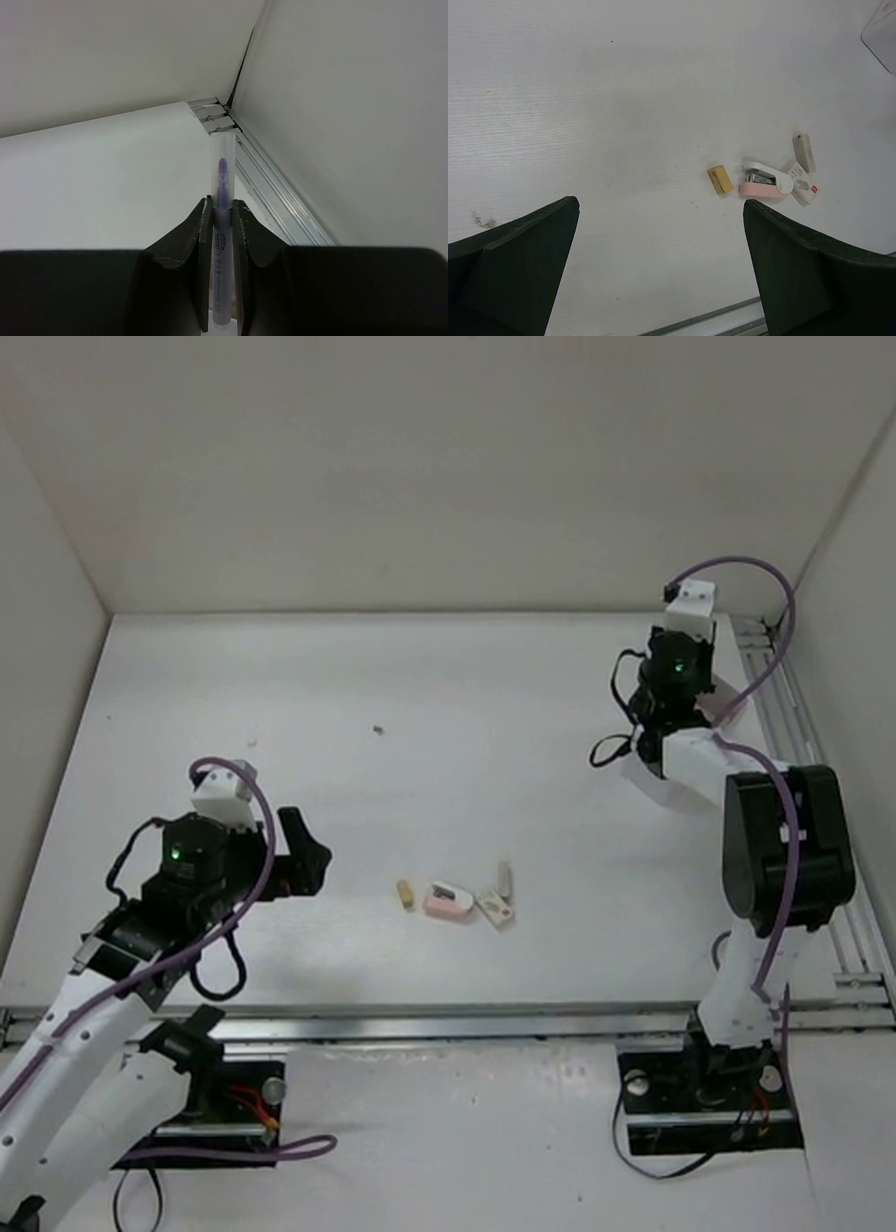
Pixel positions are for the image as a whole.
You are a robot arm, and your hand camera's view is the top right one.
axial distance tip to the pink white stapler at pixel (765,184) (cm) = 11.8
L/R offset from the jaws to the tan block at pixel (720,179) (cm) = right 6.4
hand lateral shift for the pink white stapler at pixel (765,184) (cm) = right 12.2
forward distance from the jaw tips along the approach axis to the tan block at pixel (720,179) (cm) = 11.3
